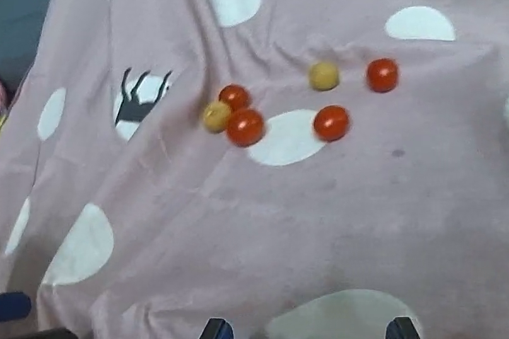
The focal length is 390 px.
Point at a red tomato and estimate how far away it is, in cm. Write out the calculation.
Position in the image: (246, 125)
Opposite edges: (245, 108), (245, 147)
Size in the image = 147 − 108 = 39 px
Physical size ≈ 3.1 cm
Depth = focal length × physical size / size in the image = 390 × 3.1 / 39 = 31.0 cm
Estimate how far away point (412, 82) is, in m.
0.31
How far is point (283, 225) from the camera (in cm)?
23.9
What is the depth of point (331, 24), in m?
0.34
